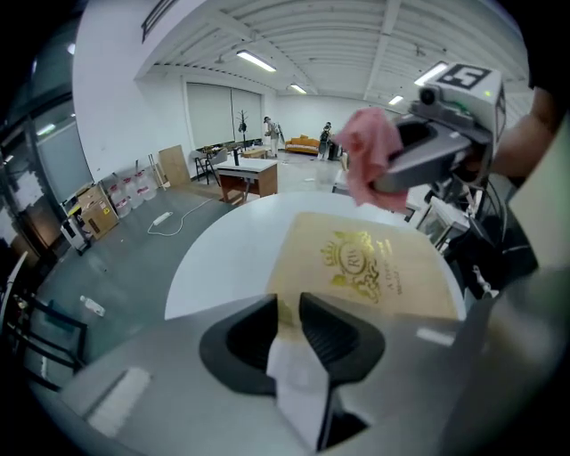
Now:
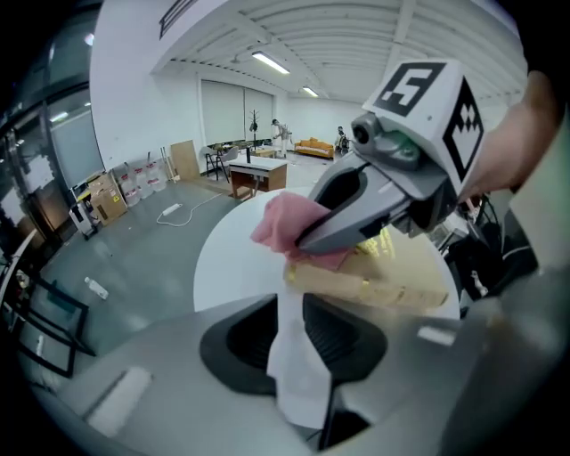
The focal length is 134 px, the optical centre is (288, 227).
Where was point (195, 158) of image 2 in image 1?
[184, 163]
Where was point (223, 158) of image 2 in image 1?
[213, 161]
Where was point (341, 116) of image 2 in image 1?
[330, 111]
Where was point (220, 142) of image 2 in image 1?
[209, 145]
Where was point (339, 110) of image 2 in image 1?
[328, 106]
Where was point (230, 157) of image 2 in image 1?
[219, 159]
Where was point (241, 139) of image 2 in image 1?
[231, 140]
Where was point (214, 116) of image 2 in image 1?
[201, 119]
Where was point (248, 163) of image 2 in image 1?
[236, 165]
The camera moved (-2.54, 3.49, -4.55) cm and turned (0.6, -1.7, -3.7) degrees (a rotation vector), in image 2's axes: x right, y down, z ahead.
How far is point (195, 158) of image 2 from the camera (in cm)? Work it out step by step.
In image 1: (184, 163)
Lens distortion: too large to triangulate
Depth ≈ 283.0 cm
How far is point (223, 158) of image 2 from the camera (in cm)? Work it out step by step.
In image 1: (213, 161)
Lens distortion: too large to triangulate
Depth ≈ 241.1 cm
